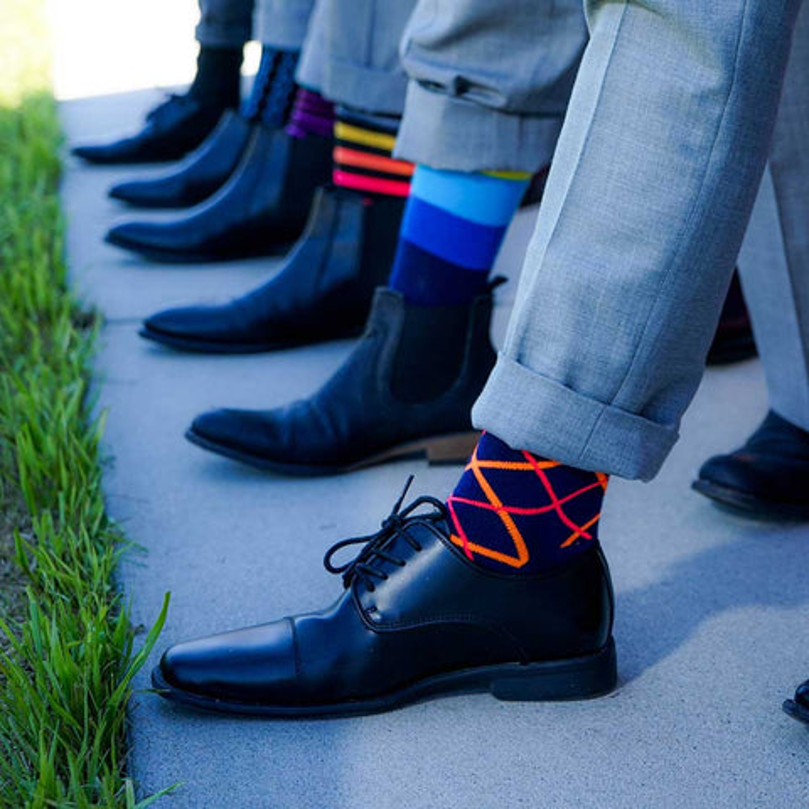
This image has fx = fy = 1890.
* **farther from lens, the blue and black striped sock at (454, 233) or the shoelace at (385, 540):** The blue and black striped sock.
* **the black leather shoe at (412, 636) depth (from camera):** 1.25 metres.
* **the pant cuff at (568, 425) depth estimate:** 1.18 metres.
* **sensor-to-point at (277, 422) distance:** 1.62 metres.
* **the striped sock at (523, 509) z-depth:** 1.22 metres.
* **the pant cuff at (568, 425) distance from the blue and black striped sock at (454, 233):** 0.43 metres.
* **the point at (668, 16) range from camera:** 1.11 metres.
